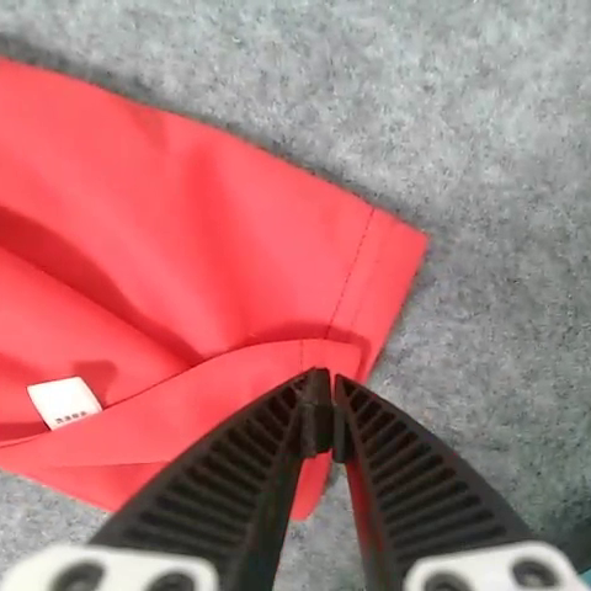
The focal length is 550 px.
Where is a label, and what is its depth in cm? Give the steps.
Position in the image: (64, 400)
Edges: (37, 409), (90, 389)
Apparent span = √((90 - 37)² + (409 - 389)²) = 57 px
True span ≈ 1.6 cm
Distance from the camera = focal length × true span / apparent span = 550 × 1.6 / 57 = 15.4 cm
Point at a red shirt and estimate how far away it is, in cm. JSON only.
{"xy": [148, 272], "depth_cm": 15.5}
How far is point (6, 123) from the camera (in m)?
0.140
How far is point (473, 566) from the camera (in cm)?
7.3
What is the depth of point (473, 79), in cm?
16.5
